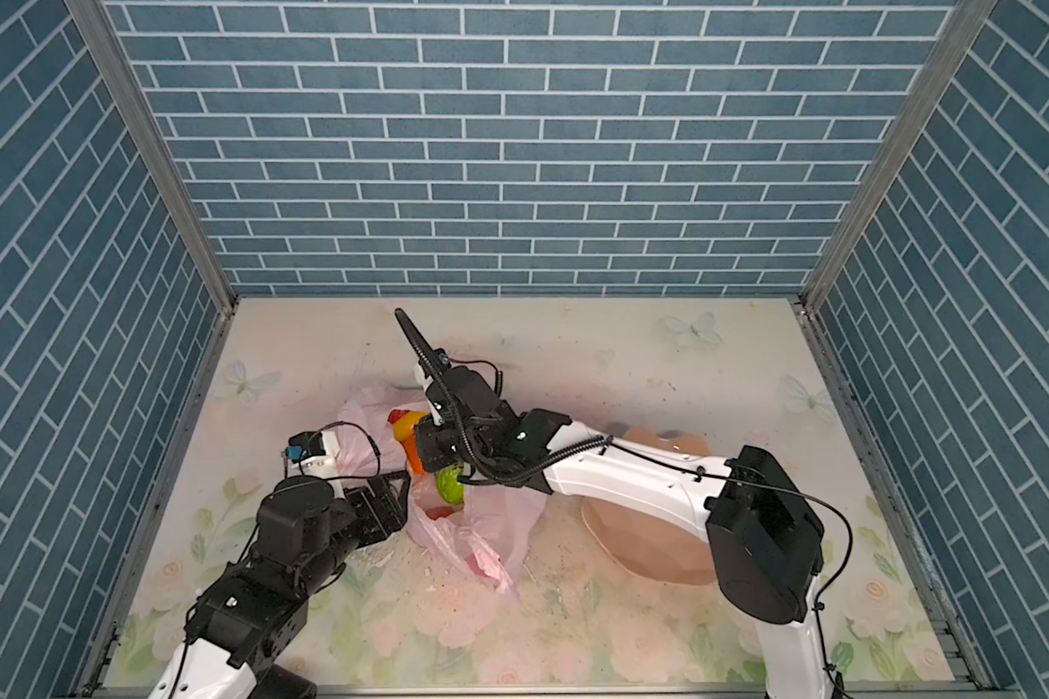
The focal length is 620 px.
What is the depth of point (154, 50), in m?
0.885
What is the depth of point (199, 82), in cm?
92.9
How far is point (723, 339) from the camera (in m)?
1.181
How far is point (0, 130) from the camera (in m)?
0.703
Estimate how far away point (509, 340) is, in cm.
116.6
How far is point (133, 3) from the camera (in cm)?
84.5
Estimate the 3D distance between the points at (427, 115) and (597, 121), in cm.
27.2
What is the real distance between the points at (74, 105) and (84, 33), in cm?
10.7
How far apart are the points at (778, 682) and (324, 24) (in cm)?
98.6
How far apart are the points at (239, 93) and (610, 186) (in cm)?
61.3
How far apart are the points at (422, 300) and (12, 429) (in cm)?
71.0
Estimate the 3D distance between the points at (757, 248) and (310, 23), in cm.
86.6
